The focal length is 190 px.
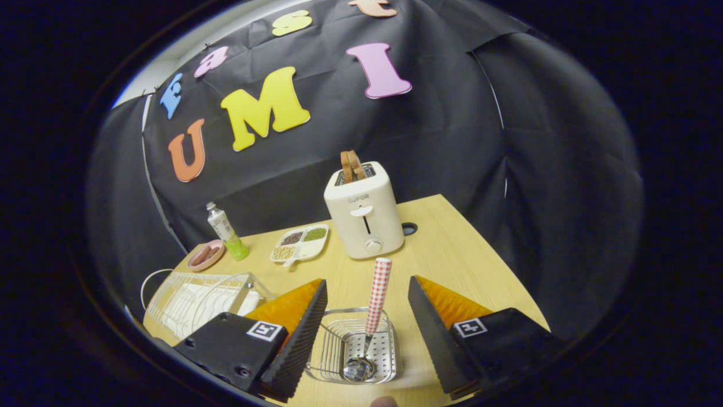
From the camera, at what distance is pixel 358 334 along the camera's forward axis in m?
0.19

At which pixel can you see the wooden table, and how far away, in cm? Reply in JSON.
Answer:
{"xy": [456, 266], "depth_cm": 27.3}

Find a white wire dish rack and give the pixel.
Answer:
(190, 296)

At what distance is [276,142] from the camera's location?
0.59m

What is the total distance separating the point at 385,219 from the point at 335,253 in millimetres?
159

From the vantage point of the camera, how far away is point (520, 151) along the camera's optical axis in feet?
1.53

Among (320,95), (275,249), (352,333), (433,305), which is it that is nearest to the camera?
(433,305)

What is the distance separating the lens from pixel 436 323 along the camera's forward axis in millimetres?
73

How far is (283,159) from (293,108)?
21.2cm

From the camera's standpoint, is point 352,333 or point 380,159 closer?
point 352,333

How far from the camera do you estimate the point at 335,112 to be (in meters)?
0.55

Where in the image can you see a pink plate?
(205,254)

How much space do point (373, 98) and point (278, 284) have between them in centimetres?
65.9

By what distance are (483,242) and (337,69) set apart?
0.72 meters

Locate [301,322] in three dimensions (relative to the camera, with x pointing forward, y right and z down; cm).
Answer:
(7.9, -3.4, 7.4)

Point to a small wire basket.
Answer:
[329, 345]

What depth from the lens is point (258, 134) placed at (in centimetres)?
57.0

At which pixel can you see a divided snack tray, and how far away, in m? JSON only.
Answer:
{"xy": [300, 243], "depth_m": 0.464}

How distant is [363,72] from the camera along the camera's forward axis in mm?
484

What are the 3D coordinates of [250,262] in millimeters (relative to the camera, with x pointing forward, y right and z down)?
(443, -318, 189)

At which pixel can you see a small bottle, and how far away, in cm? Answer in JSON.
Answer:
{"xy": [229, 231], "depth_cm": 44.5}

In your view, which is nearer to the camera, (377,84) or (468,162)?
(377,84)

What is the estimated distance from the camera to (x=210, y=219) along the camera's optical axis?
40.3 cm
